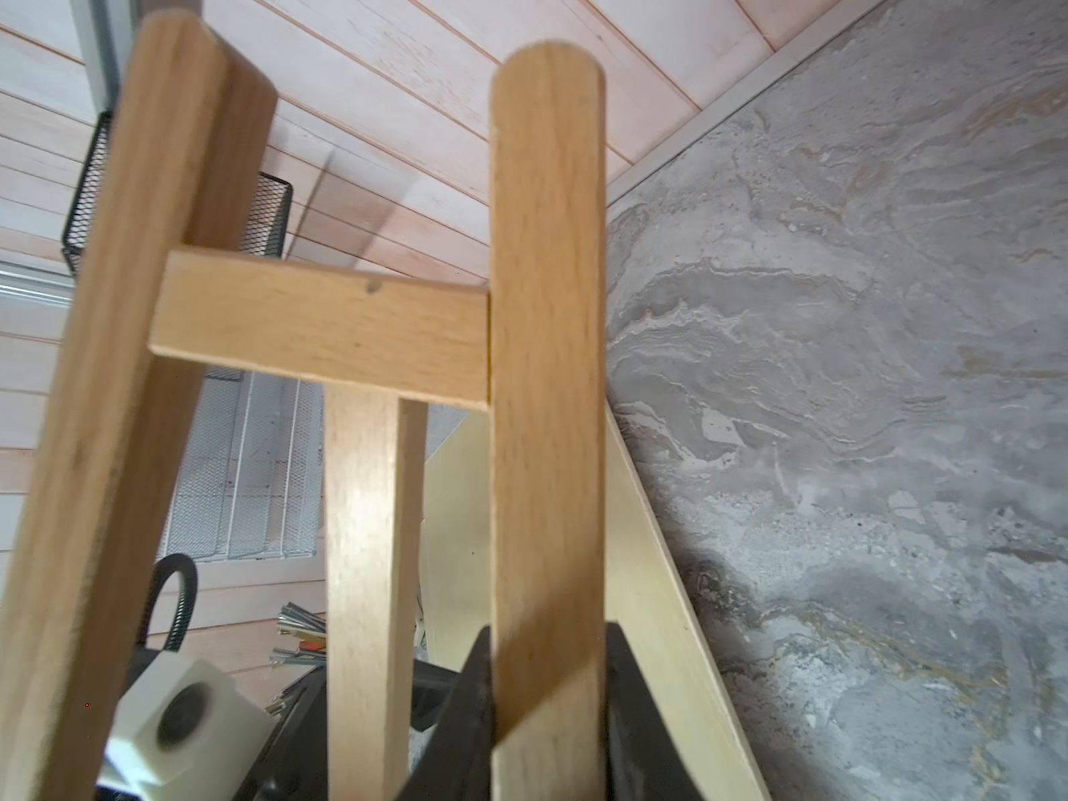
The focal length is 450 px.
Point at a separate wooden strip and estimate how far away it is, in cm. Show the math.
Position in the image: (548, 87)
Edges: (491, 421), (601, 421)
Apparent size = 601 - 491 = 110 px
Real size: about 1.8 cm
Distance from the camera = focal length * real size / apparent size = 450 * 1.8 / 110 = 7.4 cm
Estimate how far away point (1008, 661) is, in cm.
19.3
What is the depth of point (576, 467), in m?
0.070
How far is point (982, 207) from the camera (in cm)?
21.8
